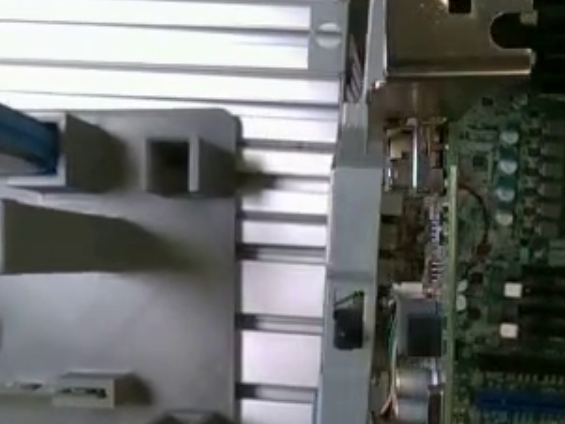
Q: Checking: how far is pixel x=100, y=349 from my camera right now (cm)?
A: 42.5 cm
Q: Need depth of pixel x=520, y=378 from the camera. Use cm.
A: 37.0 cm
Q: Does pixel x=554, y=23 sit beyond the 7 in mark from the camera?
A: yes
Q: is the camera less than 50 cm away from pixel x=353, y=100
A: yes
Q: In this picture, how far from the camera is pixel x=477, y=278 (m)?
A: 0.379 m
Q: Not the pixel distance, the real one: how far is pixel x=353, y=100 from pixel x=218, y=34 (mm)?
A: 194 mm
